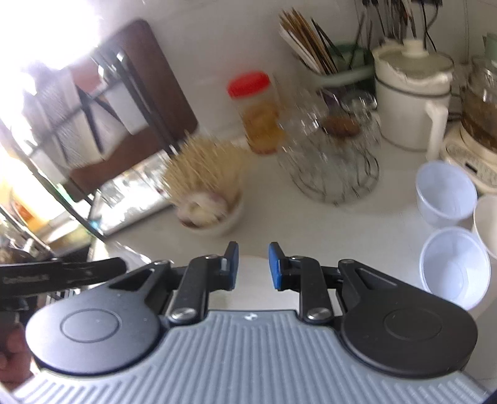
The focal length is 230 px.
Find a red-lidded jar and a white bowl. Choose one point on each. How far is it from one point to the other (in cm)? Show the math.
Red-lidded jar: pixel (252, 94), depth ≈ 43.0 cm
White bowl: pixel (447, 197), depth ≈ 29.2 cm
Difference across the image ≈ 39.5 cm
Depth difference = 43.0 − 29.2 = 13.8 cm
Distance = √(difference across the image² + depth difference²) = √(39.5² + 13.8²) = 41.8 cm
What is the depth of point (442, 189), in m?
0.301
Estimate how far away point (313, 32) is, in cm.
41.3
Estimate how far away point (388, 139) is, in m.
0.418
